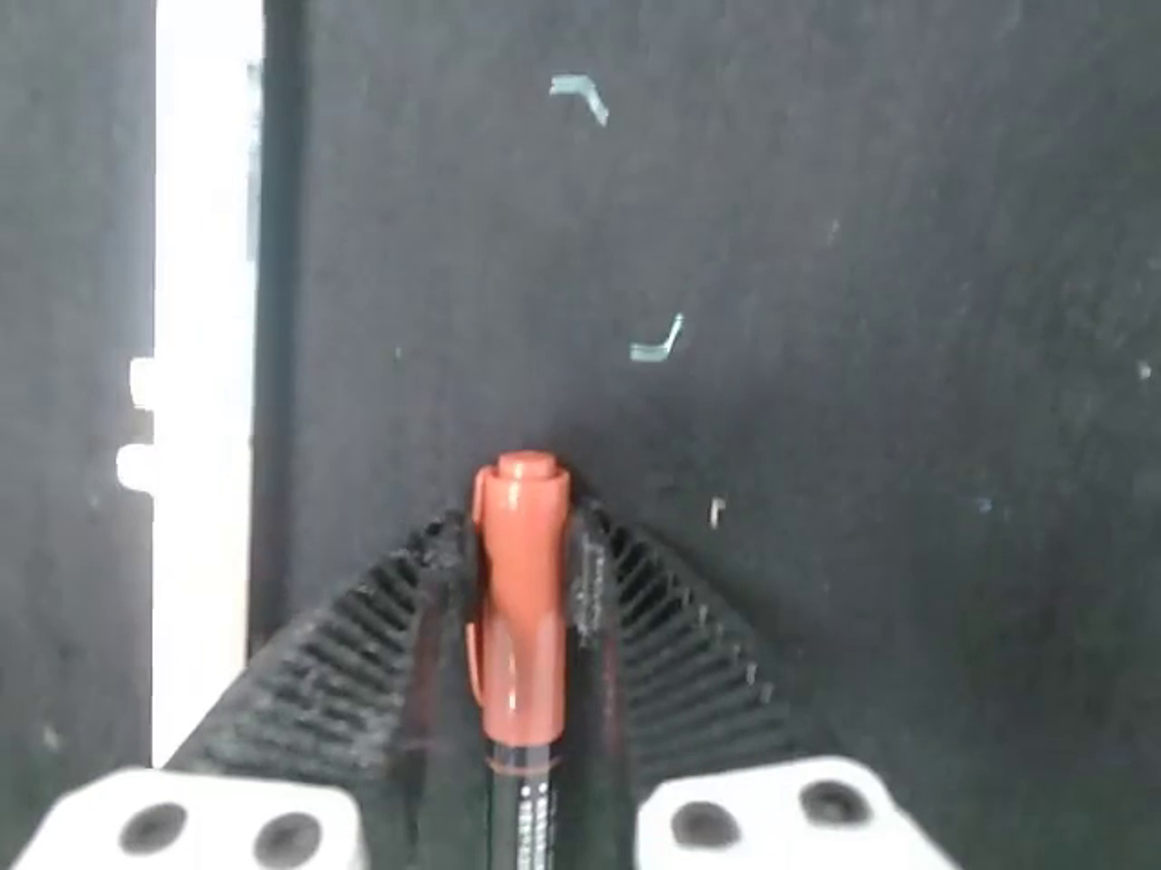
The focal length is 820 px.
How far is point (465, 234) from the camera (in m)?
0.117
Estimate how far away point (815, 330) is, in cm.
11.9
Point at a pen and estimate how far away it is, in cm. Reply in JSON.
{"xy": [521, 490], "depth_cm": 12.1}
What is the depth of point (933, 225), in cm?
11.5
